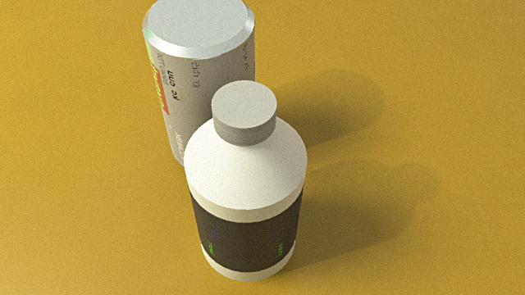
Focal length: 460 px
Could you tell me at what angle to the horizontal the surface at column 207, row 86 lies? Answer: 90 deg.
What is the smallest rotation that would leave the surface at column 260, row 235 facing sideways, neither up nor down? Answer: 0 deg.
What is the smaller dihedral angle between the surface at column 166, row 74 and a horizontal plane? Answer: 90 deg.
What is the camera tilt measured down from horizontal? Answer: 52 deg.
